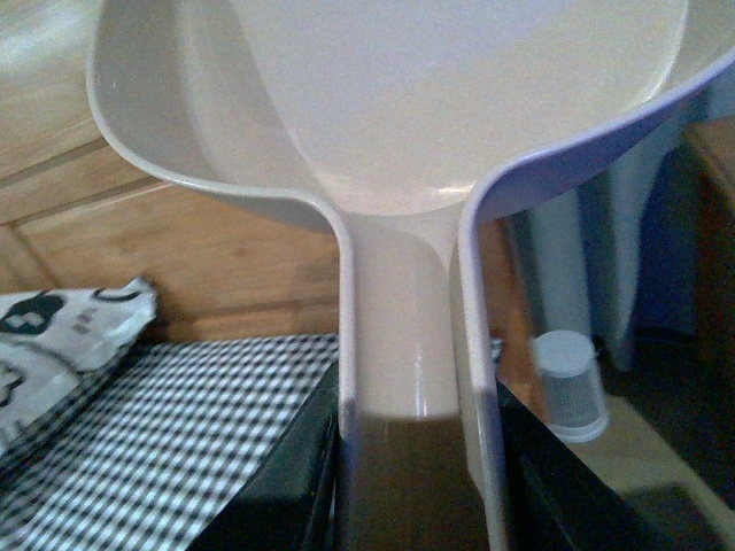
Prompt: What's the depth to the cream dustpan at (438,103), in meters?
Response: Somewhere near 0.18 m.

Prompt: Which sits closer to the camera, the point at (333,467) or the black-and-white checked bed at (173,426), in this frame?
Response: The point at (333,467) is the nearer one.

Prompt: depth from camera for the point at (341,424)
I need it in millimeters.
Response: 81 mm.

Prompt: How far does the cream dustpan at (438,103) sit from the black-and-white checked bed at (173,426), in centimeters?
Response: Close to 53 cm.

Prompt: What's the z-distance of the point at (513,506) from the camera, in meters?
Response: 0.07 m or so.

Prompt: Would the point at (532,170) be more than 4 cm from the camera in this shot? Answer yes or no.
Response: yes

